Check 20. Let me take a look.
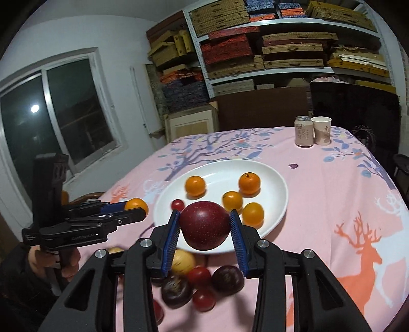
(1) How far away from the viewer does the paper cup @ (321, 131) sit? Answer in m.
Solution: about 0.381m
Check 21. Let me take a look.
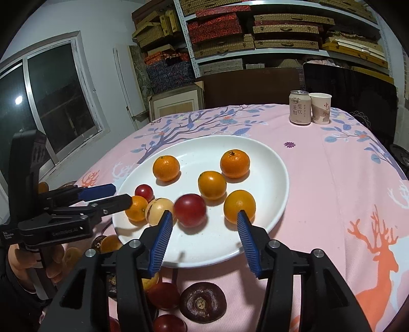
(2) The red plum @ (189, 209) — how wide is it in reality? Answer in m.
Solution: about 0.037m
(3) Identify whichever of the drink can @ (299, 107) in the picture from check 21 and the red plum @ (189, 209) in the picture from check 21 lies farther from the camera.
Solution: the drink can
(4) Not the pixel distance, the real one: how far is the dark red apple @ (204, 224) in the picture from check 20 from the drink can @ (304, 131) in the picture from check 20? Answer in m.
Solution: about 0.455m
